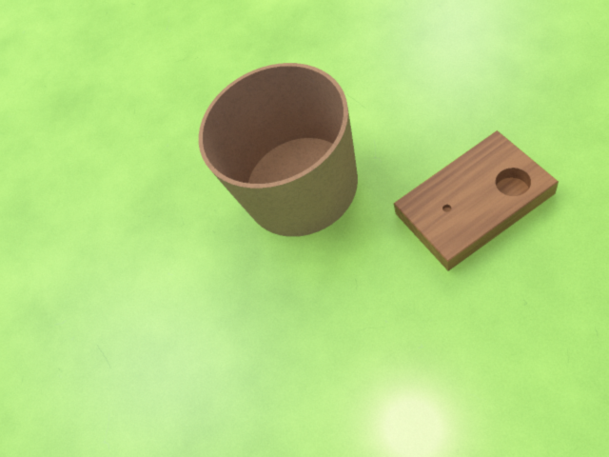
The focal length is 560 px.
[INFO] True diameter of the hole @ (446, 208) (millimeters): 5 millimetres
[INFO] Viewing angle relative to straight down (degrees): 32°
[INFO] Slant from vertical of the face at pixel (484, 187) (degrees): 90°
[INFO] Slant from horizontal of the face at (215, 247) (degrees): 0°
